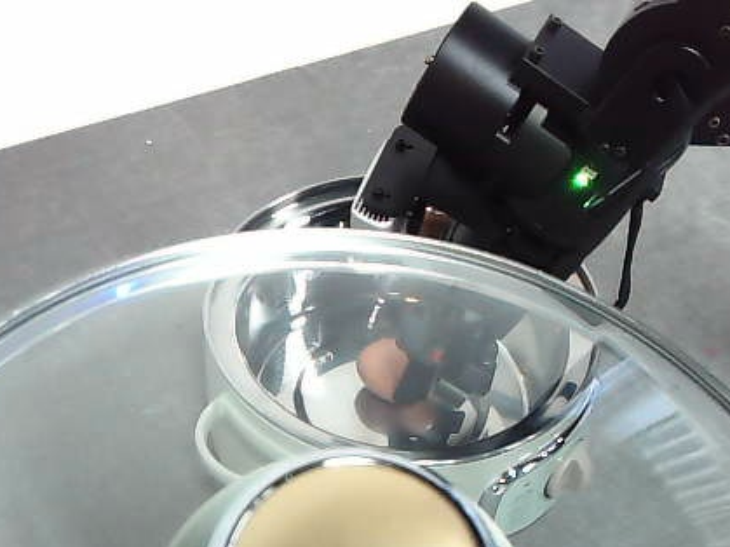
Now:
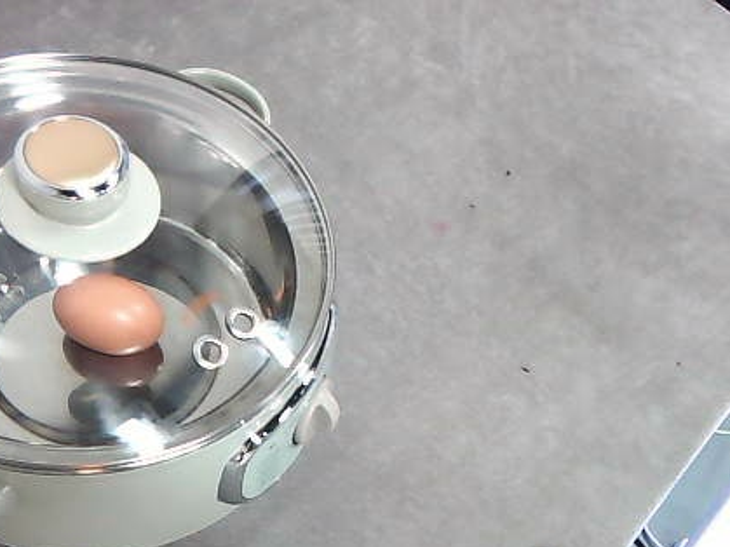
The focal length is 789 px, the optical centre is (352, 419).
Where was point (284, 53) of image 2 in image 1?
hidden
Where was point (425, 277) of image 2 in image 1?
hidden
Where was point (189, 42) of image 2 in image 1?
hidden
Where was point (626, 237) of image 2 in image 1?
out of view
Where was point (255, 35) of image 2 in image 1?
hidden
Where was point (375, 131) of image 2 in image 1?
[654, 267]
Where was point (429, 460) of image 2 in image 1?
out of view
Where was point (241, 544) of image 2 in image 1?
out of view
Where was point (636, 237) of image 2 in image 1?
out of view
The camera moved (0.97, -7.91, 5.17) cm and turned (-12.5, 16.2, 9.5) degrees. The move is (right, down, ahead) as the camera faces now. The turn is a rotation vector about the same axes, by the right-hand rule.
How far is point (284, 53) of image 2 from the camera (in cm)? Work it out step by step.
In image 1: hidden, so can't triangulate
Depth by eye ~ 65.5 cm
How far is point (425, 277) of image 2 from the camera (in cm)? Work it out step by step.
In image 1: hidden, so can't triangulate
Depth by eye ~ 58.3 cm
